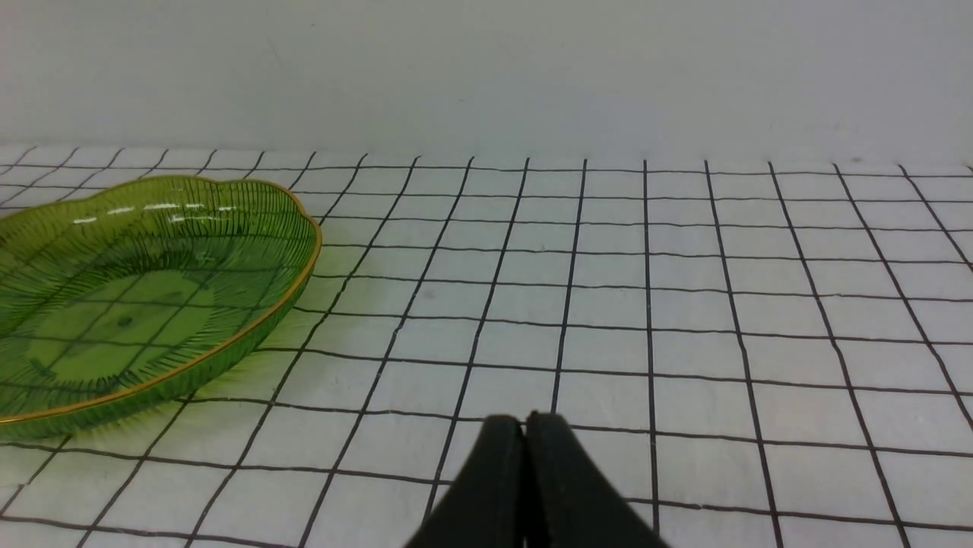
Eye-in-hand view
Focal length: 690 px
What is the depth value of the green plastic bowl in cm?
44.1
